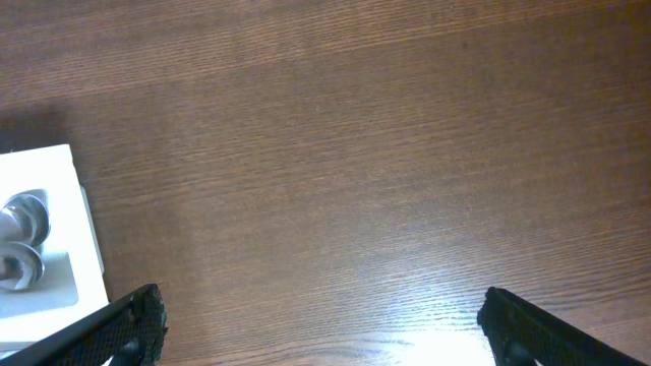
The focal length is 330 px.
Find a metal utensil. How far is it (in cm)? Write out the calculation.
Pixel: (21, 262)
Endpoints: (22, 243), (22, 289)
Span in the image = 289 - 243 = 46 px
Actual span ≈ 3.5 cm
Distance from the camera = focal length × actual span / span in the image = 330 × 3.5 / 46 = 25.1 cm
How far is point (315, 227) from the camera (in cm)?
29.4
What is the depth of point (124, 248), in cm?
28.7
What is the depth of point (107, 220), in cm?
28.6
